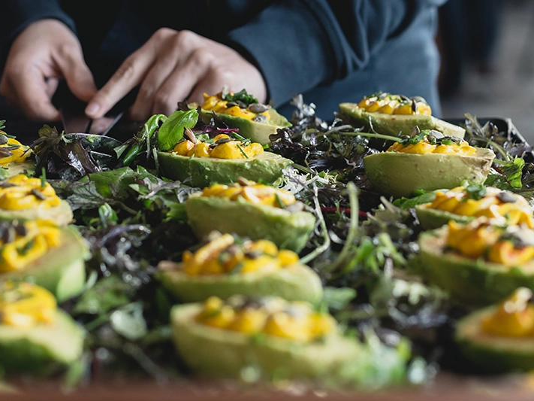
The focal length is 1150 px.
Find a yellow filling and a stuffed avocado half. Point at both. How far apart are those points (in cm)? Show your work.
Yellow filling: at (266, 318), depth ≈ 63.0 cm
Stuffed avocado half: at (260, 338), depth ≈ 61.8 cm
Difference across the image ≈ 1.1 cm
Depth difference = 63.0 - 61.8 = 1.2 cm
Straight-line distance = √(difference across the image² + depth difference²) = √(1.1² + 1.2²) = 1.6 cm
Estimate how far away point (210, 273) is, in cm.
68.9
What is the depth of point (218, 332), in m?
0.630
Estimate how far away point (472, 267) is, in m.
0.694
